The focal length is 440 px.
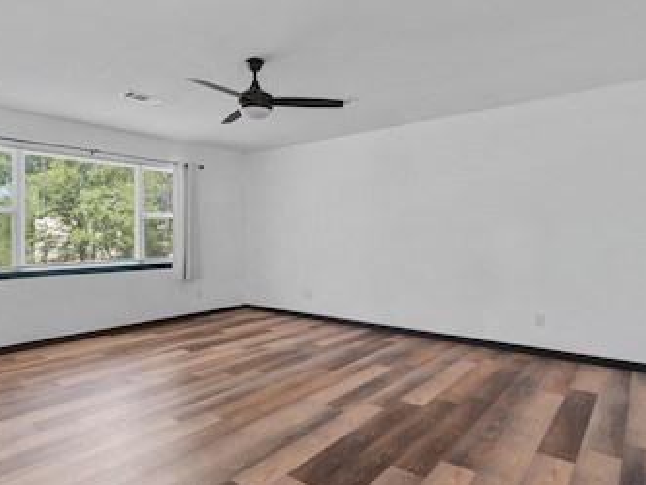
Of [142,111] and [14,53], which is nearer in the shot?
[14,53]

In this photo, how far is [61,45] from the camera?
2789 mm

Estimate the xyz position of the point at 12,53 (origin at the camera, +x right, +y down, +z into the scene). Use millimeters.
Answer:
(-2166, -1317, 2880)

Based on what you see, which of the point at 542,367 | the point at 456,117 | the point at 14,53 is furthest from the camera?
the point at 456,117

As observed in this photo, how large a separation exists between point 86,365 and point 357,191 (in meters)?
3.55

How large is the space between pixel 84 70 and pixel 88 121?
5.47ft

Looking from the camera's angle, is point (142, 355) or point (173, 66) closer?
point (173, 66)

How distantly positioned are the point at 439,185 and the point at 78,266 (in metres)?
4.18

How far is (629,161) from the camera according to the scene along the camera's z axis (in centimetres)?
386

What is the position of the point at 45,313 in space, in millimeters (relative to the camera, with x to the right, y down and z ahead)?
(-2977, 747, 4541)

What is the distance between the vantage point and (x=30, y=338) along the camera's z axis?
14.5ft

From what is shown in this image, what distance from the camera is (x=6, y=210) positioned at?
171 inches

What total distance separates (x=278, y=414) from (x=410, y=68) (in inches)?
105

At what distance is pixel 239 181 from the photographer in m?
6.76

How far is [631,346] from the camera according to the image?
154 inches

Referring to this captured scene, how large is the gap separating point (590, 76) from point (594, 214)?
1.17 meters

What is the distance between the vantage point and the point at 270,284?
6.59 meters

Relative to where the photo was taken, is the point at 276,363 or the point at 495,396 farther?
the point at 276,363

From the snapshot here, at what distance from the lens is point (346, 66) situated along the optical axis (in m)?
3.29

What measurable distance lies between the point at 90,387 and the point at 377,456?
2.28 metres

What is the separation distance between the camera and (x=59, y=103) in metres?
4.04

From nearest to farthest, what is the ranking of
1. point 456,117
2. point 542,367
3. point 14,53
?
point 14,53
point 542,367
point 456,117

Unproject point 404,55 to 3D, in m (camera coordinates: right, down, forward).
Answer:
(0.56, -1.33, 3.12)
